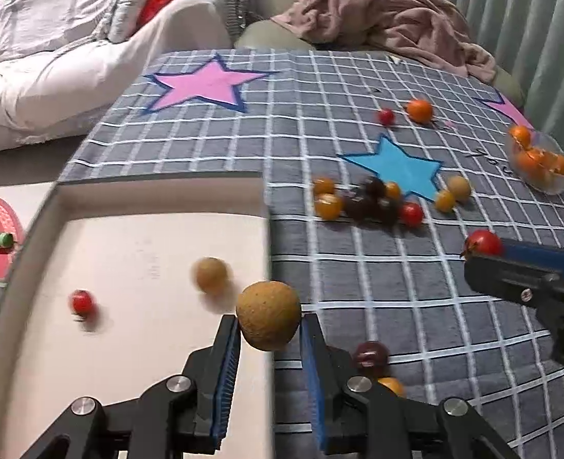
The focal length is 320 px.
Question: How far does the white tray at (159, 194) lie from the point of view of this shot, in cm?
Answer: 26.6 cm.

Question: camera to the dark fruit at (370, 354) longer than camera to the blue star at (396, 163)? Return a boolean.
Answer: False

Question: I want to know how far the white tray at (159, 194) is from the tan round fruit at (268, 315). Measure in cm.
Answer: 19.9 cm.

Question: Guess how far the tan round fruit at (268, 315) is from the lens. Measure in cm.
Answer: 10.7 cm.

Question: Between the small tomato at (82, 302) and the dark fruit at (370, 354), how far is it, in cm?
Answer: 19.8 cm.

